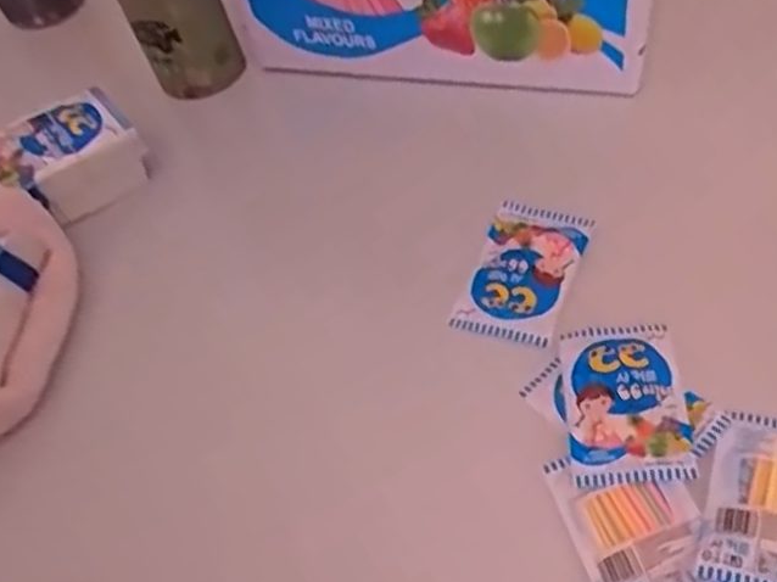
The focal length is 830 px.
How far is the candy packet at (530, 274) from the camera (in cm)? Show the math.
Opposite edges: (545, 209), (496, 337)
True span ≈ 8.5 cm
Apparent span = √((545 − 496)² + (337 − 209)²) = 137 px
Depth = focal length × true span ÷ apparent span = 830 × 8.5 ÷ 137 = 51.5 cm
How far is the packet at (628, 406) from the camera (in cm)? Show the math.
Opposite edges: (628, 326), (628, 482)
True span ≈ 8.6 cm
Apparent span = 482 − 326 = 156 px
Depth = focal length × true span ÷ apparent span = 830 × 8.6 ÷ 156 = 45.8 cm
